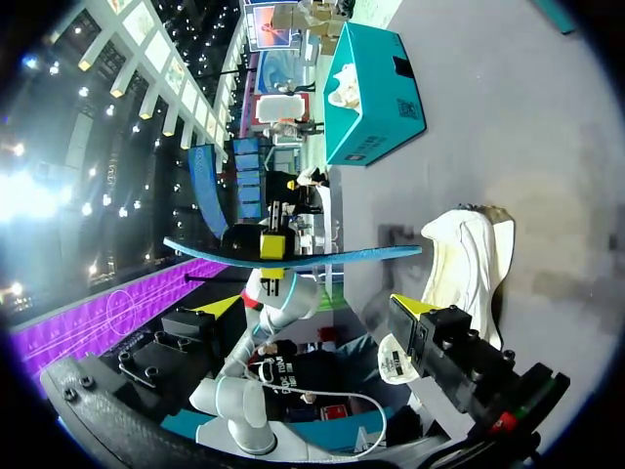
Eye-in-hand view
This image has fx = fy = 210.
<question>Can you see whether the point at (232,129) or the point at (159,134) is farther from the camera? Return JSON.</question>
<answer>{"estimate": "point at (232,129)"}</answer>
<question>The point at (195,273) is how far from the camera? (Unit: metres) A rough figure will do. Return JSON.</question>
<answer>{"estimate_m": 6.9}</answer>
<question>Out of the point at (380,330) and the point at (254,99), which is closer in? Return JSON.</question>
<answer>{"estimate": "point at (380,330)"}</answer>
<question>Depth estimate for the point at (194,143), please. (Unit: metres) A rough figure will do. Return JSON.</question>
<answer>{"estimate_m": 6.6}</answer>
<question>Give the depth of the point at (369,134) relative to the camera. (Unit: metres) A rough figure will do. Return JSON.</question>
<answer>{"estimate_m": 0.4}</answer>
